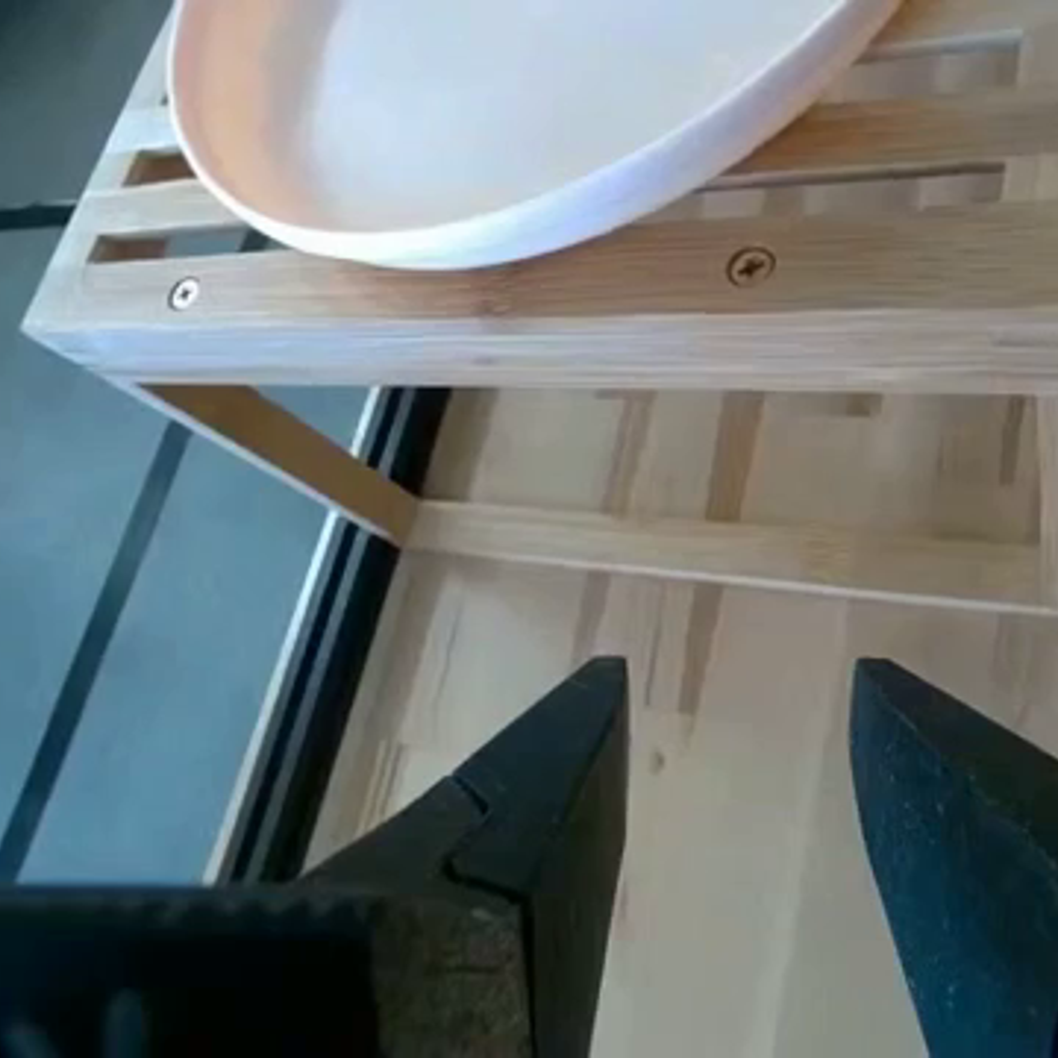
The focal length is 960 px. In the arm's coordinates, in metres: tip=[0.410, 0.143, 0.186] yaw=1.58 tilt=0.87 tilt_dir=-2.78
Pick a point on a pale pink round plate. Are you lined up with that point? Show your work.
Pale pink round plate: at (483, 107)
Where the gripper would land if it went straight down: (968, 877)
Offset right in the picture ~ -0.060 m
Offset up in the picture ~ 0.144 m
Picture right, in the arm's axes = (cos(yaw), sin(yaw)) = (cos(1.58), sin(1.58)) = (-0.009, 1.000)
Picture up, in the arm's axes = (-sin(yaw), cos(yaw)) = (-1.000, -0.009)
Move = offset right * picture right + offset up * picture up = -0.060 * (-0.009, 1.000) + 0.144 * (-1.000, -0.009) = (-0.143, -0.061) m
Goal = tip + move = (0.410, 0.143) + (-0.143, -0.061) = (0.267, 0.082) m
Distance to move = sqrt((-0.143)**2 + (-0.061)**2) = 0.155 m
Lined up (within 0.02 m)? 0.155 >= 0.02, so no
